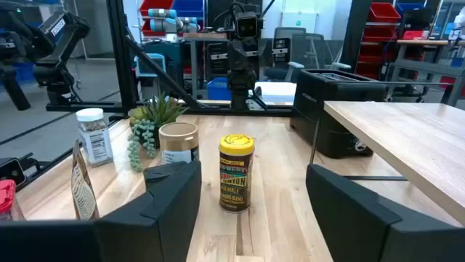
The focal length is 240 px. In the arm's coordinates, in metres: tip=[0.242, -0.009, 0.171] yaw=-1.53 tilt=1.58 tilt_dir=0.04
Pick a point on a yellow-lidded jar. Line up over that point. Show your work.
Yellow-lidded jar: at (236, 144)
Spot straight below the gripper: below the image
Gap right in the image ≈ -0.005 m
Gap up in the image ≈ 0.195 m
Image right, in the arm's axes = (cos(yaw), sin(yaw)) = (cos(-1.53), sin(-1.53)) = (0.041, -0.999)
Image up, in the arm's axes = (-sin(yaw), cos(yaw)) = (0.999, 0.041)
Move = gap right × image right + gap up × image up = -0.005 × (0.041, -0.999) + 0.195 × (0.999, 0.041) = (0.195, 0.013) m
Goal = tip + move = (0.242, -0.009) + (0.195, 0.013) = (0.437, 0.004) m
Distance to move = √(0.195² + 0.013²) = 0.195 m
Lined up to begin with (within 0.02 m)? 0.195 ≥ 0.02, so no
